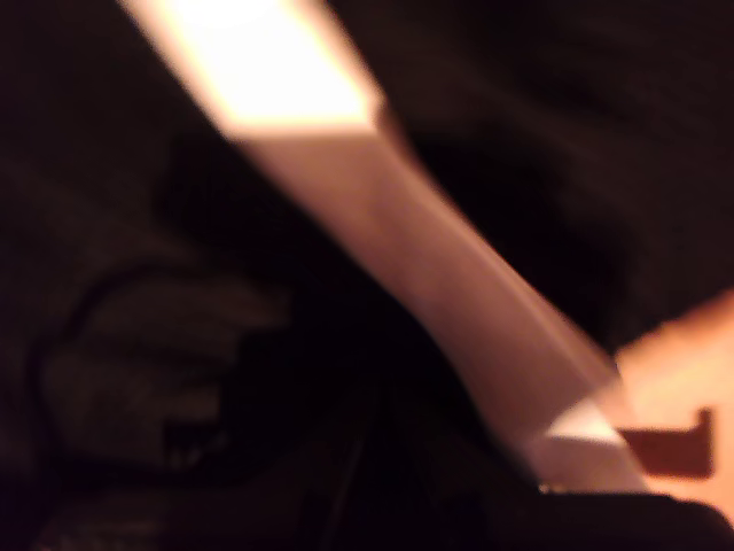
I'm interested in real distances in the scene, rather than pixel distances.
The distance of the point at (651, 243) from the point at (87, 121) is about 17.1 cm.
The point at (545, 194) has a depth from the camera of 15.3 cm.
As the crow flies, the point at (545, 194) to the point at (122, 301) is 13.2 cm.
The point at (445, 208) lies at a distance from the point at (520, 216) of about 2.2 cm.
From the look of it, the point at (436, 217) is 15.4 cm from the camera.
